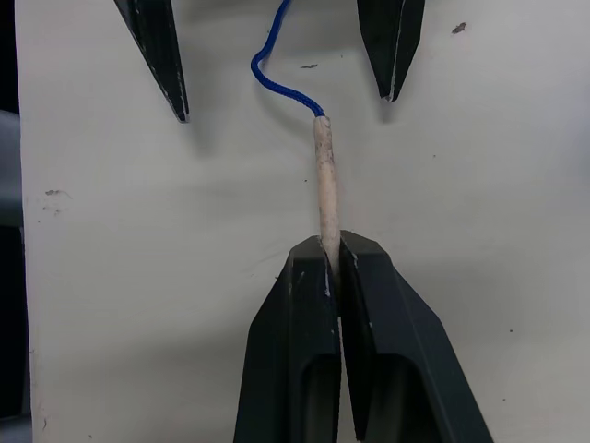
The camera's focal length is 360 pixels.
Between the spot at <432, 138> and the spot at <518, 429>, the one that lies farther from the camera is the spot at <432, 138>.
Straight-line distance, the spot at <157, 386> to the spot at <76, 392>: 22mm.
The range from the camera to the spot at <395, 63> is 115mm.
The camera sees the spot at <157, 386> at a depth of 98mm.
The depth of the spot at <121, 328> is 103mm.
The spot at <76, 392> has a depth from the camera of 98mm.
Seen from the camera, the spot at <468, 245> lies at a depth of 111mm.
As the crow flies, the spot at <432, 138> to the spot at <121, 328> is 115mm.
